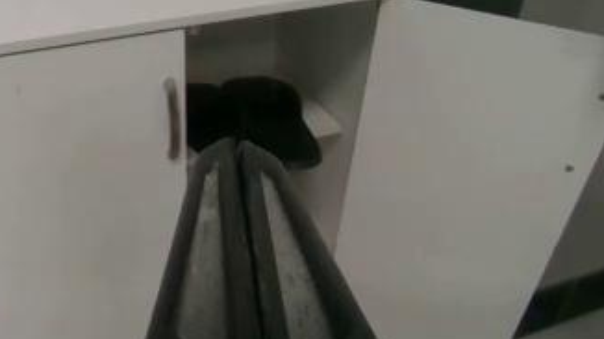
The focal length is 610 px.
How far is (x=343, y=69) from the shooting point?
692 mm

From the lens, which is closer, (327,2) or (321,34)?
(327,2)

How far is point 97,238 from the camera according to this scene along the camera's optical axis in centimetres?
54.4

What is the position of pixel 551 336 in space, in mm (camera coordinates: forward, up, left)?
(1168, -294, -428)

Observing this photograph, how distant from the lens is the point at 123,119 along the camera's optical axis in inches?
19.40

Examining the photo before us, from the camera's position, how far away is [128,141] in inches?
19.97

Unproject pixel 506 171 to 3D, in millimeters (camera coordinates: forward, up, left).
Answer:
(638, -2, -192)

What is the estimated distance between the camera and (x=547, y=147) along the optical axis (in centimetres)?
61.1

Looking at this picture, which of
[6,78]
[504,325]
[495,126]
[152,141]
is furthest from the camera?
[504,325]

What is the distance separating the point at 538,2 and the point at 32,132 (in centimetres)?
51.7

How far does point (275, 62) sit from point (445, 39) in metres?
0.308

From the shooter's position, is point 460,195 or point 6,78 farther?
point 460,195

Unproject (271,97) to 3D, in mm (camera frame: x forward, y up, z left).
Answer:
(723, 84, 38)

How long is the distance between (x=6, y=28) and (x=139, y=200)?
0.635 ft

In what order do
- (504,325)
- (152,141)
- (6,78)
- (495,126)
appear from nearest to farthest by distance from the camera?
(6,78)
(152,141)
(495,126)
(504,325)

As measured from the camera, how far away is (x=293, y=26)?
0.778m

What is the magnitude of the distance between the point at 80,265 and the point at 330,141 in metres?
0.325

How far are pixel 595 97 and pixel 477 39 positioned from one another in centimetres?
10.6

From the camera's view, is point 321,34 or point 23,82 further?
point 321,34

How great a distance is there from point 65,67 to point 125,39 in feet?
0.165

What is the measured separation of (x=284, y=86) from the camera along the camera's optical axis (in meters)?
0.729

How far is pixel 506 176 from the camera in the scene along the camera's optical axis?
0.640 m

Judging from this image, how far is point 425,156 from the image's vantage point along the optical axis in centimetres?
65.8
